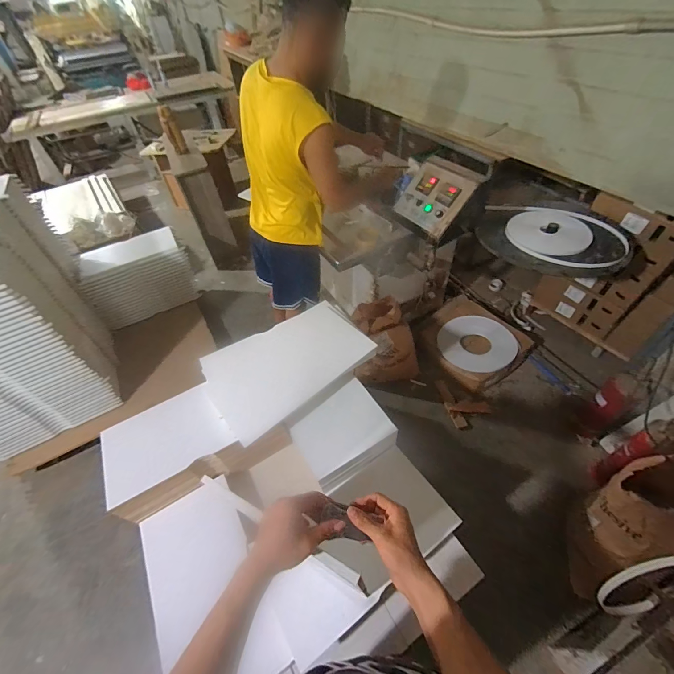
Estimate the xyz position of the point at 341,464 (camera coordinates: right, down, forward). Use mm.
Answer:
(14, 408, 1046)

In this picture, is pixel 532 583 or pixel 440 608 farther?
pixel 532 583

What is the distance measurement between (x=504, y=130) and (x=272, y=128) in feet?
3.568

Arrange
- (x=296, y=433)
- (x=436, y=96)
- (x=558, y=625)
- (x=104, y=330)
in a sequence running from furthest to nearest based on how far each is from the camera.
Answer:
(x=104, y=330) → (x=436, y=96) → (x=558, y=625) → (x=296, y=433)

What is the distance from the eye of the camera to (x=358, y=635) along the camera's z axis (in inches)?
37.36

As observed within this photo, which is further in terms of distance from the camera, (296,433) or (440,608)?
(296,433)

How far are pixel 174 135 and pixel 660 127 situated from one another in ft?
8.668

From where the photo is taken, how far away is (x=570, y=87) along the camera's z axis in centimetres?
119.0

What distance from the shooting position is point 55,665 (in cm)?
118.4

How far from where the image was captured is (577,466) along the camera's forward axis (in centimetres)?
145.0

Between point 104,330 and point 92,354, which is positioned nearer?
point 92,354

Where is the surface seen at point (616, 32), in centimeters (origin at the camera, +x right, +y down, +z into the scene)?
(87.2, -95.2, 102.2)

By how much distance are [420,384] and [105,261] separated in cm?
207.5

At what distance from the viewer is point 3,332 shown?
1245 mm

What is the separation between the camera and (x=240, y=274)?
2.690m

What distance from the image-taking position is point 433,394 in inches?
72.09

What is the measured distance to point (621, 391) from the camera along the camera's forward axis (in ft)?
4.459

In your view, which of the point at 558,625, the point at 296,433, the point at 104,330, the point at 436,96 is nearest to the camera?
the point at 296,433

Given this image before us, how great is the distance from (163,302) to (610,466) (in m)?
2.639

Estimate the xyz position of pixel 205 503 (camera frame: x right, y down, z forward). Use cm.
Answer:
(-45.0, 57.1, 112.1)

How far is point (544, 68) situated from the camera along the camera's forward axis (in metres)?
1.233

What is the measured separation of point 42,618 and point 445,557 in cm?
156.6

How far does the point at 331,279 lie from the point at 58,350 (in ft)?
4.851
